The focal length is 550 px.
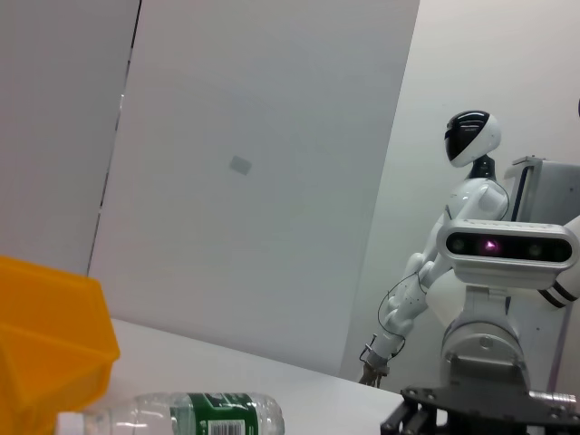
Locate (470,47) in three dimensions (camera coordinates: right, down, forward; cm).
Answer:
(90.1, -83.4, 268.7)

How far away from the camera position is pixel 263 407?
1.494ft

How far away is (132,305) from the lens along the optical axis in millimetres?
838

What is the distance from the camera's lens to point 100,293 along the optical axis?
49.8 cm

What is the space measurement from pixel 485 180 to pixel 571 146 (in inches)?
38.15

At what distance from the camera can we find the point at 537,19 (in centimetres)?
264.4

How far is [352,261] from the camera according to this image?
31.23 inches

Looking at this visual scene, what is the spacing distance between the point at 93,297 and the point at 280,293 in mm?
355

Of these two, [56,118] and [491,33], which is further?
[491,33]

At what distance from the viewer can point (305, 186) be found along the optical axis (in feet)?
2.631

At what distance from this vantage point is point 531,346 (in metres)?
1.899

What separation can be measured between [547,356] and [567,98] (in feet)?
4.405

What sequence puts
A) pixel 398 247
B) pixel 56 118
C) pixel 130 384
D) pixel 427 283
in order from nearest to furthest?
pixel 130 384 < pixel 56 118 < pixel 427 283 < pixel 398 247

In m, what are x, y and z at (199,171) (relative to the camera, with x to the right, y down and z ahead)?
(-0.125, -0.072, 0.824)

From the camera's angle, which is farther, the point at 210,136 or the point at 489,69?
the point at 489,69

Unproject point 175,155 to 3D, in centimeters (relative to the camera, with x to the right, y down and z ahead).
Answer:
(-16.2, -9.7, 82.8)

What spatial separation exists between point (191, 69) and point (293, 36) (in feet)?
0.515

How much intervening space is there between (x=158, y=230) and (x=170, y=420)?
451 millimetres

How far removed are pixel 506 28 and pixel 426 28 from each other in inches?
14.71

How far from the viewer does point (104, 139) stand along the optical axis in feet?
2.692

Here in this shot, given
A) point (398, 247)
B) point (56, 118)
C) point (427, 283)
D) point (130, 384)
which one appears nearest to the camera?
point (130, 384)

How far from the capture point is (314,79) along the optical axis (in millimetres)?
798

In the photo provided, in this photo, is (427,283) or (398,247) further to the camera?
(398,247)
